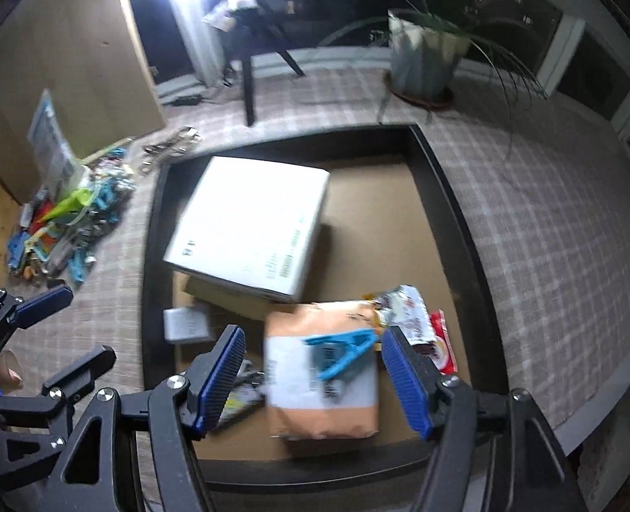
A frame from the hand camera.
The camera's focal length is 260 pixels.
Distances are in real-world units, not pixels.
The distance of the spot at 163,436 from the spot at 249,168 is about 22.1 cm.
distance from the spot at 500,135 to the spot at 222,201 is roughly 43.2 cm
Of the spot at 249,168 and the spot at 500,135, the more remote from the camera is the spot at 500,135.
The distance between the lens and the spot at 402,166 is 29.4 cm.
Looking through the camera, the spot at 163,436 is about 4.7 cm away.
